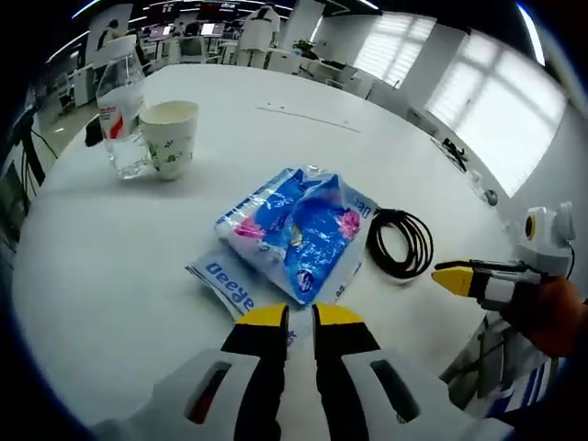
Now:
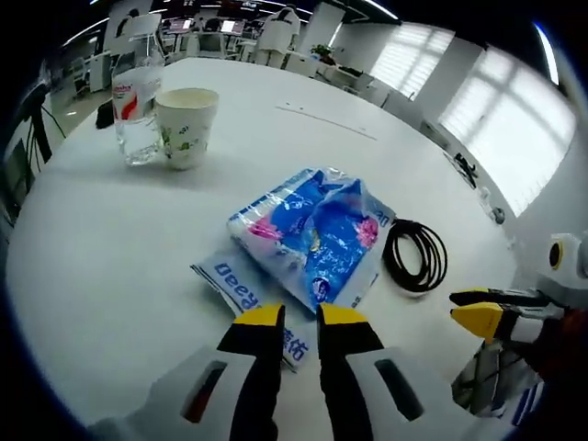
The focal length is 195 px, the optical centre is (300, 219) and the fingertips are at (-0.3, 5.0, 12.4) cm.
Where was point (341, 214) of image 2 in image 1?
[323, 209]
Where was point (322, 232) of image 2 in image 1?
[303, 227]
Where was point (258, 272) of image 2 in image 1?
[246, 268]
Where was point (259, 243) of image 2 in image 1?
[244, 243]
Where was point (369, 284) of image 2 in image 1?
[353, 273]
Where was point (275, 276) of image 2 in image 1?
[261, 270]
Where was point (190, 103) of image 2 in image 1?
[172, 118]
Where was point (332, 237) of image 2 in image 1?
[314, 231]
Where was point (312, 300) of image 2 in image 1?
[297, 291]
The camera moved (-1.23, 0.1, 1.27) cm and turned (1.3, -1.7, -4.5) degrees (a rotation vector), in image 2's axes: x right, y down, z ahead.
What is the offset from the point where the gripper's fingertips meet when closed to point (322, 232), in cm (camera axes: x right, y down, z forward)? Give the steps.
In image 1: (303, 227)
Lens distortion: small
With the camera's turn undone = (303, 227) rotated by (-1.3, 1.7, 4.5) degrees = (308, 232)
Disparity in x = 308 - 322 = -14 px
Pixels from centre = 308 - 300 = 8 px
Depth = (focal length · move right - pixels from centre · move ahead) / disparity = (195 · (-1.23) - 8 · 1.27) / (-14) = (-239.85 - 10.16) / (-14) = -250.01 / (-14) = 17.9 cm
Right of the camera = (x - centre x) · depth / focal length = (322 - 300) · 17.9 / 195 = 2.0 cm
Down from the camera = (y - centre y) · depth / focal length = (232 - 219) · 17.9 / 195 = 1.2 cm
Offset = (right, down, depth) - fingertips = (2.0, 1.2, 17.9) - (-0.3, 5.0, 12.4) = (2.3, -3.8, 5.5) cm
Between the fingers? no
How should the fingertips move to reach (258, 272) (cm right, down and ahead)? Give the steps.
In image 1: (246, 268)
Lens distortion: too large to triangulate
Depth by eye ≈ 14.7 cm
Right of the camera ≈ -3.3 cm
Down from the camera ≈ 4.2 cm
Offset = (right, down, depth) - fingertips = (-3.3, 4.2, 14.7) - (-0.3, 5.0, 12.4) = (-3.0, -0.8, 2.3) cm
Between the fingers? no
